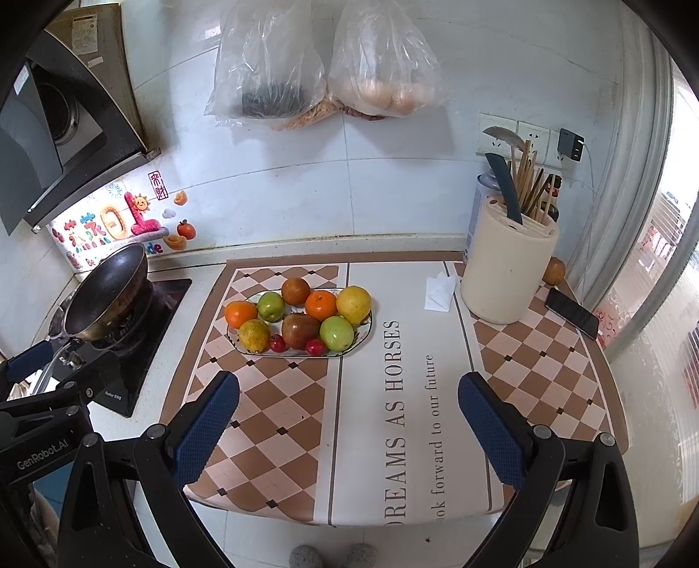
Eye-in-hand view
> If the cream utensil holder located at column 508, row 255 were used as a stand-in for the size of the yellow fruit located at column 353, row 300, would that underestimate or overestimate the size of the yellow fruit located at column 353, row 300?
overestimate
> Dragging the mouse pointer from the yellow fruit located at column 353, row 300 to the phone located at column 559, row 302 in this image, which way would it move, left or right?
right
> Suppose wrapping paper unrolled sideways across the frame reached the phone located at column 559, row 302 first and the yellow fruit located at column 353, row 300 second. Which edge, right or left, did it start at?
right
